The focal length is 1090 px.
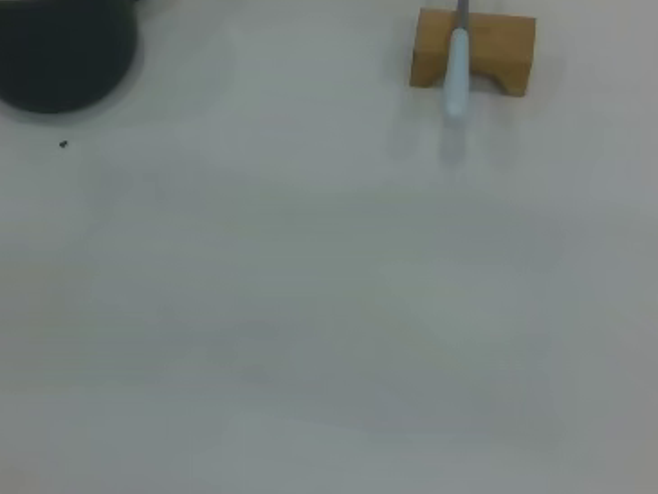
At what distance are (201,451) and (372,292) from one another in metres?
0.112

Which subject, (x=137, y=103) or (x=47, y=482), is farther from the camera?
(x=137, y=103)

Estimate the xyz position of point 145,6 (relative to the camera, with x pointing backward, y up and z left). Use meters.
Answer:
(-0.616, 0.135, 0.103)

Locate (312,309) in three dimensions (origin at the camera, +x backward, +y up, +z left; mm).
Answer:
(-519, -30, 8)

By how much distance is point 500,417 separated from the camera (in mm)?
492

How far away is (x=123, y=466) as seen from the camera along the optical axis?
0.477 meters

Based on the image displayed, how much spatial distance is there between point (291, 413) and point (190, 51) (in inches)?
8.69

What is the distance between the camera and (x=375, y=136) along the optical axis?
572 millimetres

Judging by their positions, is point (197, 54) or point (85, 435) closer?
point (85, 435)

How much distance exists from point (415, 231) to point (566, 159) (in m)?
0.087

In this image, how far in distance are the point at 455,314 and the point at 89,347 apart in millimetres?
172

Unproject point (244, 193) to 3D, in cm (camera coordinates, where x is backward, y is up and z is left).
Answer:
(-55.3, 2.7, 4.3)

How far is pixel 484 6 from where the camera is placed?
2.024ft

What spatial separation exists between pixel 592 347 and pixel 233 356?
0.164m

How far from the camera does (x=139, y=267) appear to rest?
20.88 inches

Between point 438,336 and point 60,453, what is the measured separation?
18.1 centimetres

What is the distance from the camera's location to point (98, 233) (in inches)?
21.28

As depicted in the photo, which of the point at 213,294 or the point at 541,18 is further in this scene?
the point at 541,18

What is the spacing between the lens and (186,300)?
52.1 centimetres

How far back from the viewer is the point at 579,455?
1.586 ft

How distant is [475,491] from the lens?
0.474m
